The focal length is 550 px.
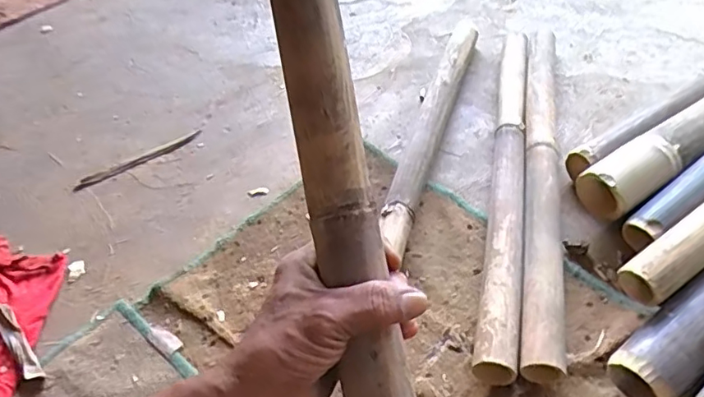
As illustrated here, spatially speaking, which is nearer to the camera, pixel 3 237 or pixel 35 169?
pixel 3 237

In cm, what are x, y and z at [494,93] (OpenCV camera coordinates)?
(24.4, -18.1, 93.9)

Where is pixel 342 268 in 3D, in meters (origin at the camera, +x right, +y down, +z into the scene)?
(-0.006, 0.045, 0.356)

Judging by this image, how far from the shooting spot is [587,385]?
590mm

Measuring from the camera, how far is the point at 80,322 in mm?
745

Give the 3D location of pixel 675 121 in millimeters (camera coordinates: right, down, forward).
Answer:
(430, -102, 719)

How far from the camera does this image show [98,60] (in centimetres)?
118.7

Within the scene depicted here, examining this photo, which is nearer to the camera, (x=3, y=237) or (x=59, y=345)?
(x=59, y=345)

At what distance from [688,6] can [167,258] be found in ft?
3.46

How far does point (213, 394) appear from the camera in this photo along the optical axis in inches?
13.06

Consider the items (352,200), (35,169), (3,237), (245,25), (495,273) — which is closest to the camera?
(352,200)

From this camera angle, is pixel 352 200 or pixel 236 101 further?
pixel 236 101

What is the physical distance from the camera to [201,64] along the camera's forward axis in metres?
1.12

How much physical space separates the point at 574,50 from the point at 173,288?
2.594 ft

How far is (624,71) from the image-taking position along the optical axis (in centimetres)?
94.0

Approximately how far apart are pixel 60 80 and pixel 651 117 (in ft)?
3.61

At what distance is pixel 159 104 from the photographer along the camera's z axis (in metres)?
1.05

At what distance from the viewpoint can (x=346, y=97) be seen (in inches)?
14.62

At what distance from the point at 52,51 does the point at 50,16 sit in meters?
0.14

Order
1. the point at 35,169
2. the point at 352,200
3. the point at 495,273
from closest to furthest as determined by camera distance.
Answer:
the point at 352,200
the point at 495,273
the point at 35,169

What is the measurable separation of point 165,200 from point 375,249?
0.61 meters

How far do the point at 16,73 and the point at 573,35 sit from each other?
111.2cm

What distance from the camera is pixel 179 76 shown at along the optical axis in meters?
1.09
